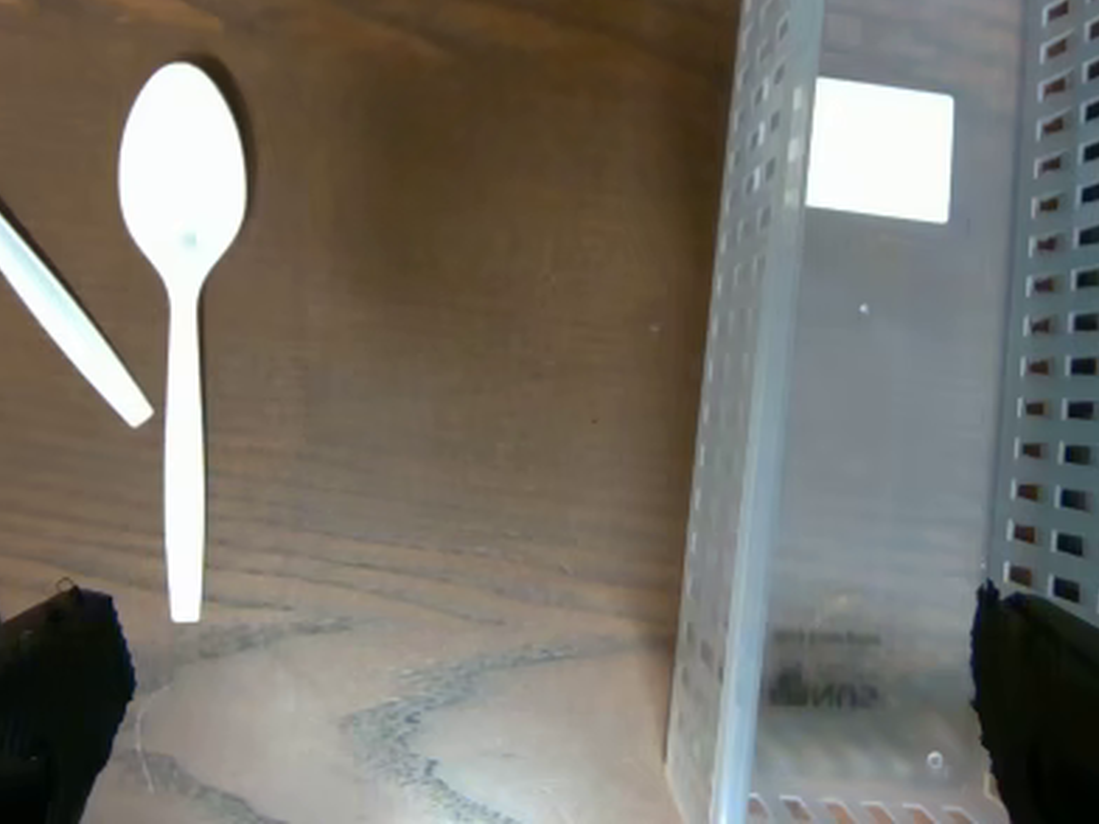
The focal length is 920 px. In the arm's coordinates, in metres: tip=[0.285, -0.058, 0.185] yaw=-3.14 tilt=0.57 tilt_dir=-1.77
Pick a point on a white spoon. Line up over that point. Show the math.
White spoon: at (180, 138)
Spot straight below the gripper: (454, 484)
Offset right in the picture ≈ -0.088 m
Offset up in the picture ≈ 0.106 m
Picture right, in the arm's axes = (cos(yaw), sin(yaw)) = (cos(-3.14), sin(-3.14)) = (-1.000, -0.002)
Picture up, in the arm's axes = (-sin(yaw), cos(yaw)) = (0.002, -1.000)
Move = offset right × picture right + offset up × picture up = -0.088 × (-1.000, -0.002) + 0.106 × (0.002, -1.000) = (0.088, -0.106) m
New position = tip + move = (0.285, -0.058) + (0.088, -0.106) = (0.373, -0.164) m
Distance to move = √(0.088² + (-0.106)²) = 0.138 m
Lined up already (within 0.02 m)? 0.138 ≥ 0.02, so no
